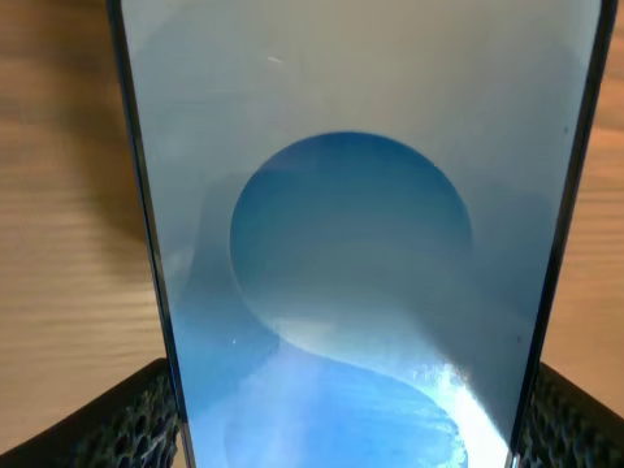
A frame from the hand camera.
Looking at this photo, is pixel (122, 241) or pixel (264, 230) farther from where the picture was taken?
pixel (122, 241)
What's the camera's distance to pixel (610, 432)? Report lengths in cm. No need to be exact. Leave out the unit.
6
Guess how far pixel (64, 87) is from the lens. Report lengths in cm. No need to be exact. Leave out the unit.
10
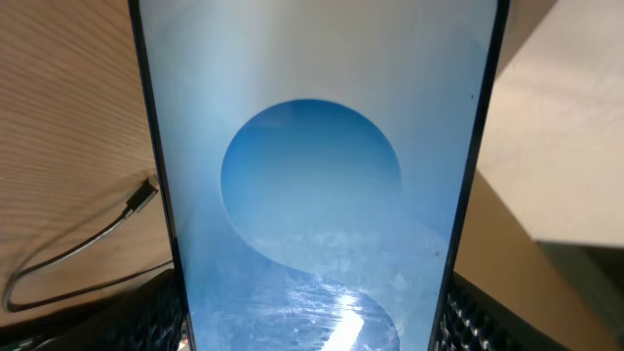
Looking at this photo, is pixel (102, 36) or pixel (316, 197) farther from where the picture was taken?
pixel (102, 36)
What's the camera's distance to pixel (479, 112)? Report lengths in cm. No need to be exact. Leave out the unit.
7
Guess how far pixel (488, 160) is from the lens. Report lengths in cm. No need to be exact. Leave out the unit.
83
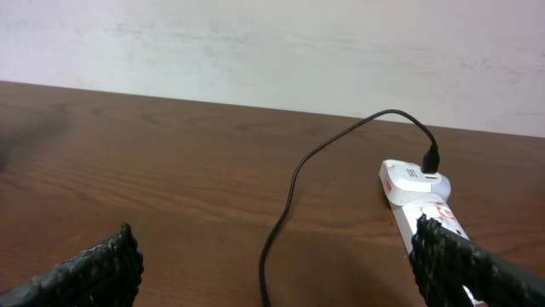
Looking at this photo, is pixel (459, 260) or pixel (234, 138) farther from where the picture was taken?
pixel (234, 138)
What's the camera's distance to pixel (38, 153)? Report lengths in cm. No need to be exact. Leave out the unit.
42
Guess how far pixel (168, 143) is from the lens. Report lengths in cm. No need to be exact. Leave out the unit.
46
